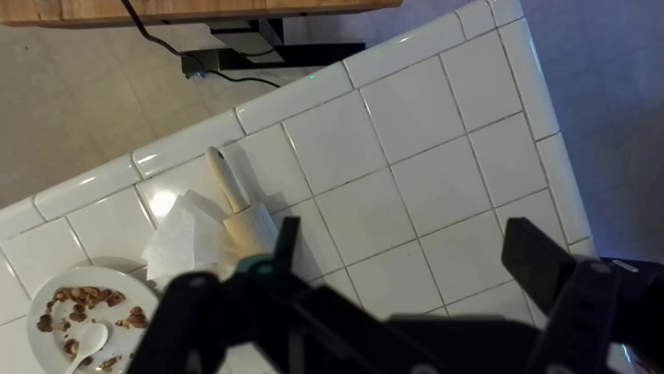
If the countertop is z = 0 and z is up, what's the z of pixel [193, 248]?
about 2.6 inches
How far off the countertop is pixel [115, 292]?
about 0.6 inches
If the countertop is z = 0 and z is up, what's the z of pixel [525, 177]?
about 0.0 inches
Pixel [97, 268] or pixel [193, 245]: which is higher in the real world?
pixel [193, 245]
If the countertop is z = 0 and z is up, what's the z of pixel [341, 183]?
about 0.0 inches
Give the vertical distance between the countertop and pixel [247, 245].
about 2.3 inches
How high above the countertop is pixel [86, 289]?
about 0.8 inches
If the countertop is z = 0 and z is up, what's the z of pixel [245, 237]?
about 2.3 inches
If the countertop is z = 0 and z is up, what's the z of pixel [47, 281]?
about 0.8 inches
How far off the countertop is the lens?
about 20.5 inches
